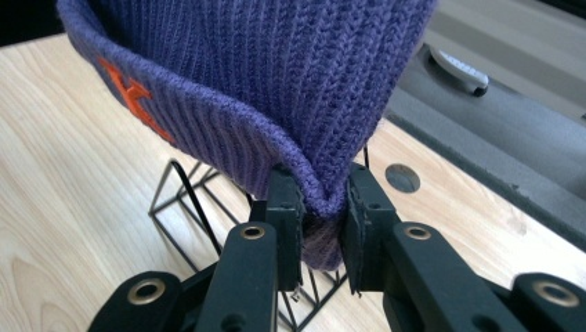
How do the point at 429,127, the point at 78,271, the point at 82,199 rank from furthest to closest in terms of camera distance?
the point at 429,127, the point at 82,199, the point at 78,271

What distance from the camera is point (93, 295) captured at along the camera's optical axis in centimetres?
26.5

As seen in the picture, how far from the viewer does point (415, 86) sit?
5.220 ft

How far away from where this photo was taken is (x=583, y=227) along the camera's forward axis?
115.1 centimetres

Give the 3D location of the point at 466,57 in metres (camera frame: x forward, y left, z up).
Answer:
(1.183, -0.690, 0.429)

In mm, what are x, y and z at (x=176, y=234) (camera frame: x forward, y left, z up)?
(311, 121, -71)

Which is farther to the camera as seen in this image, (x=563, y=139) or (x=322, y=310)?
(x=563, y=139)

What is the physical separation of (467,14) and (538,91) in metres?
0.380

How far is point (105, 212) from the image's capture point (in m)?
0.314

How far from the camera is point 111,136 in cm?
37.8

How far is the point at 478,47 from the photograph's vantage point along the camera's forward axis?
1135 millimetres

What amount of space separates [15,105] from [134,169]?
19.3 centimetres

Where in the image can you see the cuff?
(322, 199)

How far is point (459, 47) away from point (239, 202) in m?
1.218

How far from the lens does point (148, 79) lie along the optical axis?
3.78 inches

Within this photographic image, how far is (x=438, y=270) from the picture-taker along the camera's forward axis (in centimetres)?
5.3

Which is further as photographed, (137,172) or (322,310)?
(137,172)

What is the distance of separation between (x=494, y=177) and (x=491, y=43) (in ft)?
1.758
